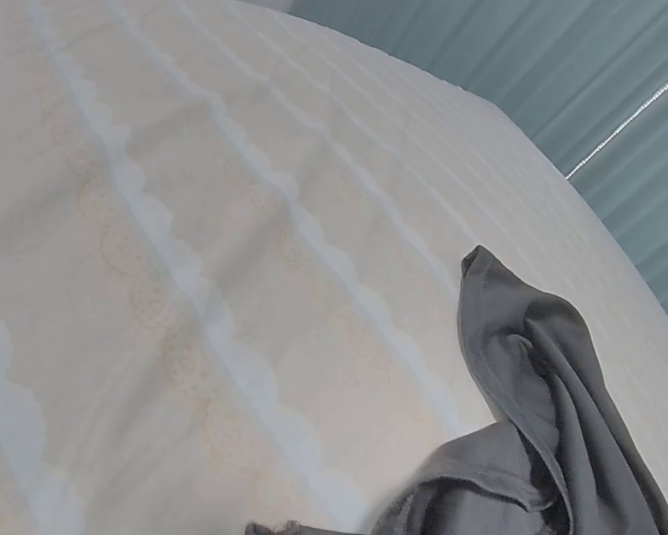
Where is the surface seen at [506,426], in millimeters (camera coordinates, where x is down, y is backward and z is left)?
(75, -158, -86)

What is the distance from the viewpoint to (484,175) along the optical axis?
1.490 ft

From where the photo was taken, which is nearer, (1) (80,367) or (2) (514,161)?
(1) (80,367)

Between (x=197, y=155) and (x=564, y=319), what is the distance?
254mm

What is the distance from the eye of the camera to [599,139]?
1.170 m

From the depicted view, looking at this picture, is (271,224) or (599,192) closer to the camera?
(271,224)

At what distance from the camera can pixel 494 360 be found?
0.196m

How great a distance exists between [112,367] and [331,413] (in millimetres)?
79

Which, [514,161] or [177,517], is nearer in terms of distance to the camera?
[177,517]

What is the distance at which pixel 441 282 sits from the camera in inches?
9.07

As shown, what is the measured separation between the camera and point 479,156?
19.98 inches

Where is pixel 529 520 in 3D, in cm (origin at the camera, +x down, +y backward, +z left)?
(11.1, -12.8, -9.0)

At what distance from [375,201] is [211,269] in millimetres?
136

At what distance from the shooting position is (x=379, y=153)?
12.46 inches

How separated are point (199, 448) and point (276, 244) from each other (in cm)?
10.3

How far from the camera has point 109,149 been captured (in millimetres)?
171

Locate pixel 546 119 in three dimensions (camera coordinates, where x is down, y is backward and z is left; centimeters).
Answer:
(-60.2, -128.5, -77.1)

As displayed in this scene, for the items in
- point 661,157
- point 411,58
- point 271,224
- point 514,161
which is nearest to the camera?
point 271,224

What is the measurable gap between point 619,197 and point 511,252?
1224mm

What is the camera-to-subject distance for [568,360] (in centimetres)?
21.8

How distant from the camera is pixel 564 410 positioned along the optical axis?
18.0 cm

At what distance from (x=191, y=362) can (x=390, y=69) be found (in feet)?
2.089

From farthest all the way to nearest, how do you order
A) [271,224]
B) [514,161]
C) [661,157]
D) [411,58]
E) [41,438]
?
[411,58]
[661,157]
[514,161]
[271,224]
[41,438]
